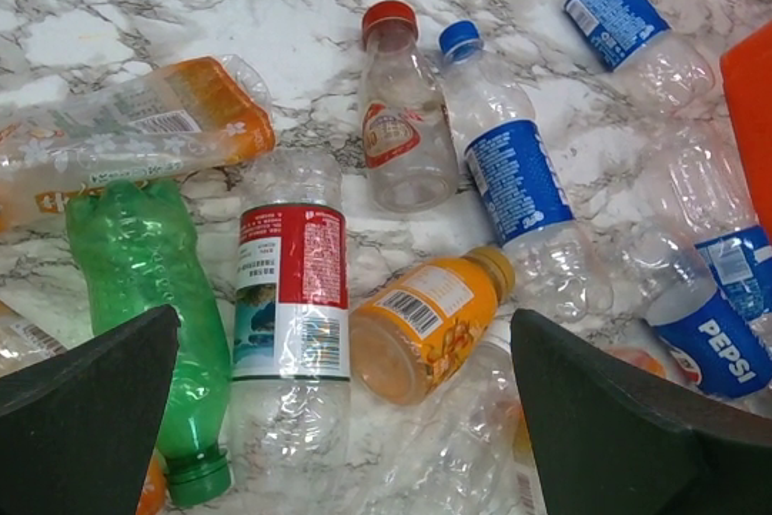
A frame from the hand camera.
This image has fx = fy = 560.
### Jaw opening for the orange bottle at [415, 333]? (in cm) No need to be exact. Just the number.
6

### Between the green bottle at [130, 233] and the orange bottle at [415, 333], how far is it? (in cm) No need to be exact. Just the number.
15

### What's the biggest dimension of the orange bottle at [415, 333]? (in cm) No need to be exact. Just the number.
12

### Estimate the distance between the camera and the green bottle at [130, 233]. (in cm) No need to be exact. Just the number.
26

